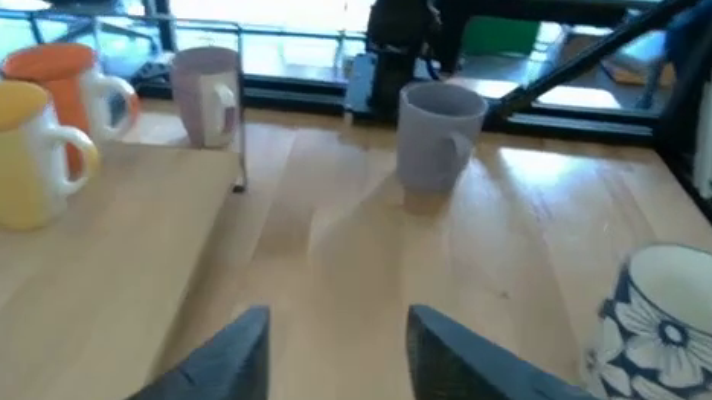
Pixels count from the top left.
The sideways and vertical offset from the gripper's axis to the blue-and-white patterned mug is 22.2 cm to the right and 11.6 cm down.
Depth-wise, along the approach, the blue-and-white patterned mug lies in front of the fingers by 15.5 cm.
